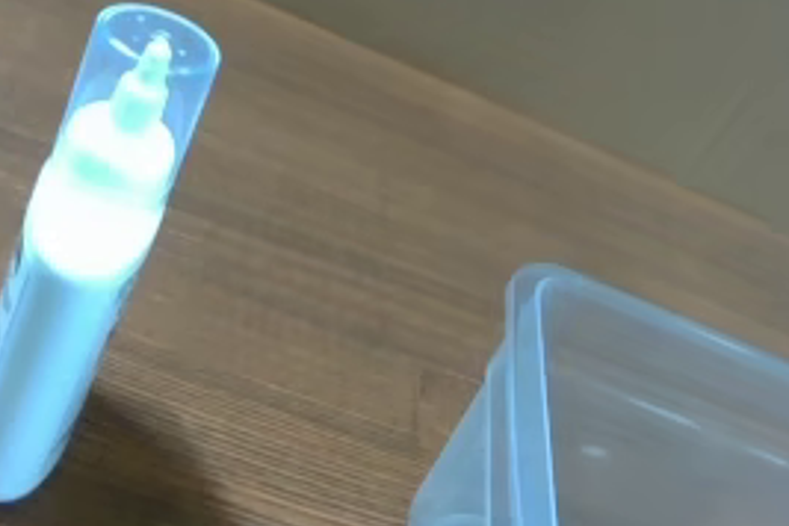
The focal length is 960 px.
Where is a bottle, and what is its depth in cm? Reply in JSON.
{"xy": [146, 75], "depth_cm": 22.1}
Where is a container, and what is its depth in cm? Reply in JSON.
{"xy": [633, 500], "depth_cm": 31.5}
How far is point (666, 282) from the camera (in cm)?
53.5
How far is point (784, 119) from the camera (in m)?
0.627
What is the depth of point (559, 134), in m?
0.637
